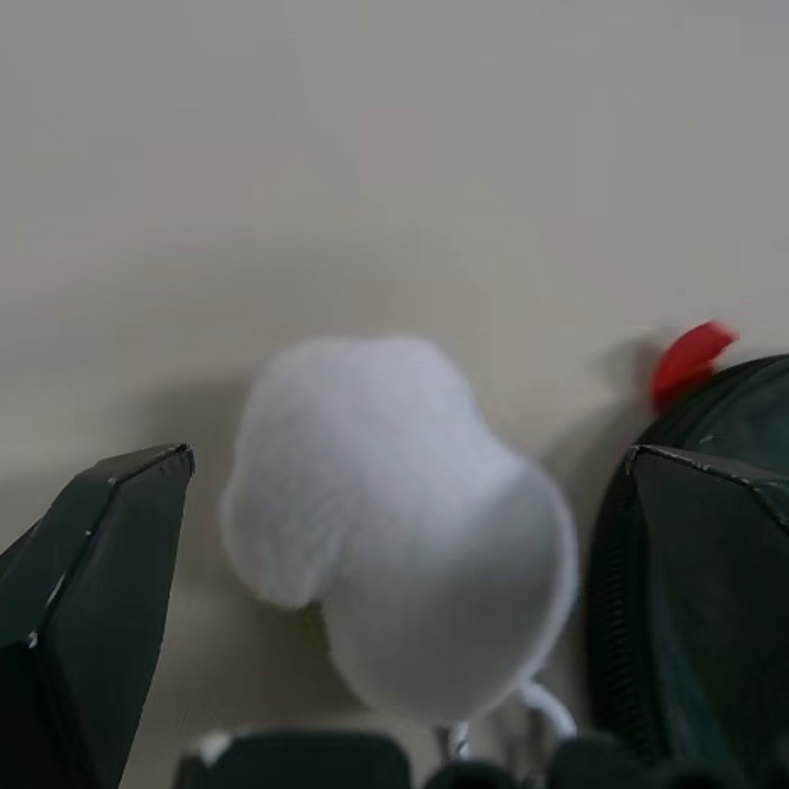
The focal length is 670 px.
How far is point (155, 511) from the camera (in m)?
0.086
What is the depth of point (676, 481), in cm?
9.2
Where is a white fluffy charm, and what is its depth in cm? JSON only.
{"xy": [377, 504], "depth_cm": 10.4}
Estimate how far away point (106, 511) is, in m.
0.072
